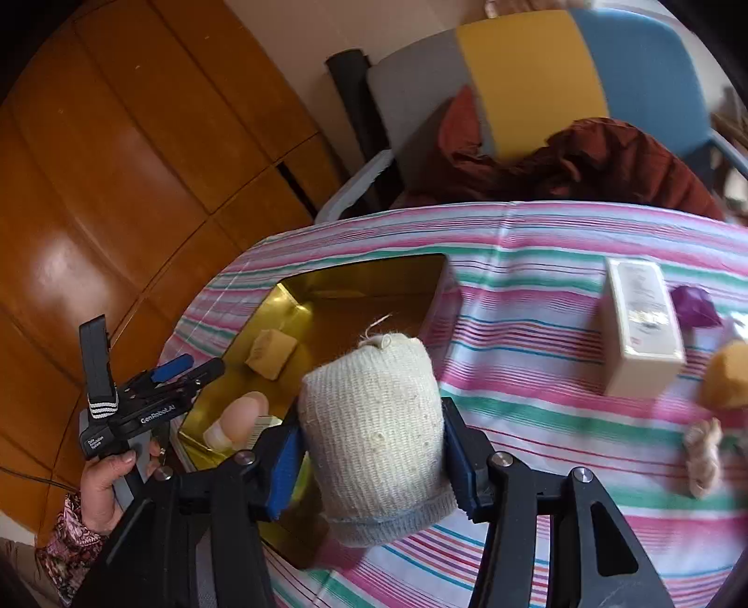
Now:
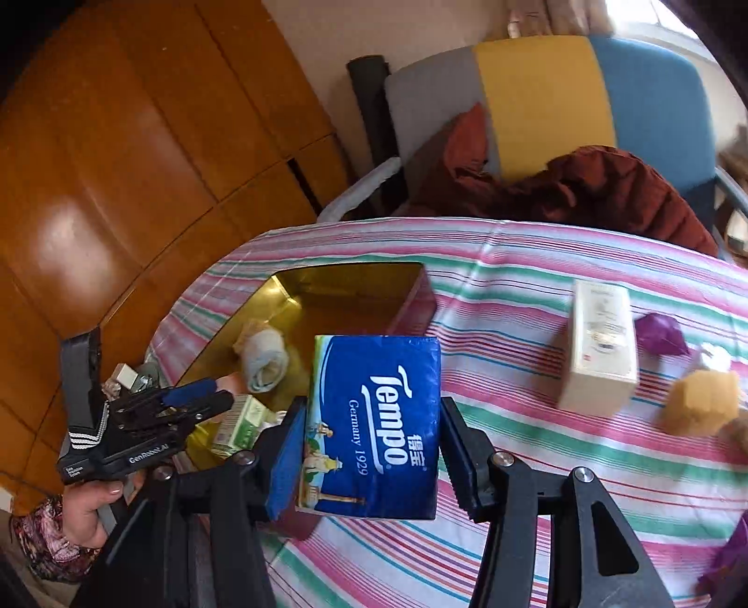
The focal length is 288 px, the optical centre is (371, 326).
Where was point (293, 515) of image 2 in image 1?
[340, 548]
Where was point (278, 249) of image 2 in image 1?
[279, 255]
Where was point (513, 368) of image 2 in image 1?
[554, 357]
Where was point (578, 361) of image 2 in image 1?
[627, 345]
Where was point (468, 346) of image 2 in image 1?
[503, 338]
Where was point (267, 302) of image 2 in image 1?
[275, 312]
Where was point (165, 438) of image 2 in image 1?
moved
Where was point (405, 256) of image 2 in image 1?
[418, 249]
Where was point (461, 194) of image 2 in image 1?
[461, 179]
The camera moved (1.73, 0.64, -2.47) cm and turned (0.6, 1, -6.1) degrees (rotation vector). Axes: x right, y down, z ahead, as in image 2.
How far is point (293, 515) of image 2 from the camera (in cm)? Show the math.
In image 1: (340, 548)
Lens distortion: too large to triangulate
Estimated depth ≈ 16.2 cm
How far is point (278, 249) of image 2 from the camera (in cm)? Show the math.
In image 1: (279, 255)
Lens distortion: small
Corrected for the turn = (279, 255) rotated by (-0.6, -1, 6.1) degrees = (282, 248)
Shift in x = 282 - 278 = 4 px, too small to triangulate
Estimated depth ≈ 66.3 cm
